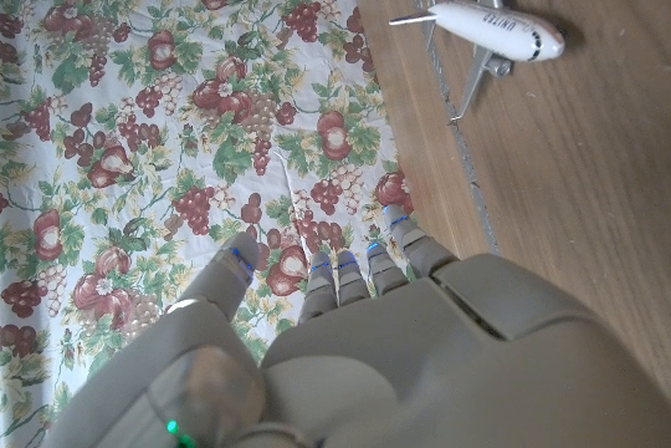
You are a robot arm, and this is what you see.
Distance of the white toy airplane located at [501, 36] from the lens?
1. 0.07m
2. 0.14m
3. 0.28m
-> 2
